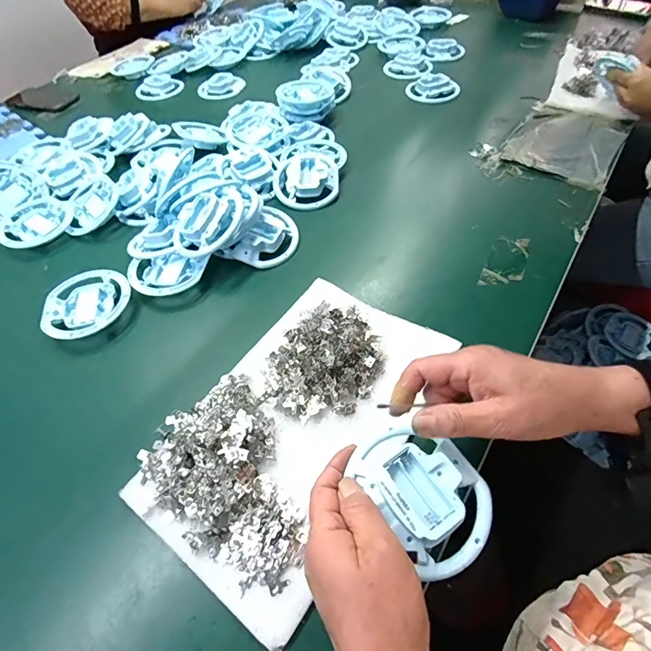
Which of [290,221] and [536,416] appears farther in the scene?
[290,221]

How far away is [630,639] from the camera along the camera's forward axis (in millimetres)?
273

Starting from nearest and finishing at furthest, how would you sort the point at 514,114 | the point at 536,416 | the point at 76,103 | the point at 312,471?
the point at 536,416 < the point at 312,471 < the point at 514,114 < the point at 76,103

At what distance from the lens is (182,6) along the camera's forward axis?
111.0 cm

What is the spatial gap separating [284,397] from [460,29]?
1118 mm

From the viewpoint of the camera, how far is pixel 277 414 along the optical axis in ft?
1.25

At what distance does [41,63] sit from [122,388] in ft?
4.58

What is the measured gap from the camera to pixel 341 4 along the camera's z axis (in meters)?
1.19

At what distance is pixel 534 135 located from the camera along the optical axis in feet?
2.25

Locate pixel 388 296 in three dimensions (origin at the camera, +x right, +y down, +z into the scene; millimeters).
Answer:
(76, -35, 477)

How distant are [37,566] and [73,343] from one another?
24.1 centimetres

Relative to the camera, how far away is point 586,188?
1.915 feet

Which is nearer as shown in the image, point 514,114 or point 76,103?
point 514,114

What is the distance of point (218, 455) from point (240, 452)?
1.8 centimetres

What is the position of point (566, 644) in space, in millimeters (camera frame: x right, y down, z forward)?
(192, 254, 315)

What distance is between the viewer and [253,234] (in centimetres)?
52.9

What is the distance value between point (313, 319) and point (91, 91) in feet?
3.04

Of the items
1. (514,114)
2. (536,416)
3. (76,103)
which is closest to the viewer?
(536,416)

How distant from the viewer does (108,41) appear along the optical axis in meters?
1.27

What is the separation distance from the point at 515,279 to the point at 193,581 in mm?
458

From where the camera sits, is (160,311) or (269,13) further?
(269,13)

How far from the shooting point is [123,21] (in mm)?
1081

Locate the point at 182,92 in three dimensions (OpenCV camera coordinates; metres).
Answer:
(-0.331, -0.538, 0.911)
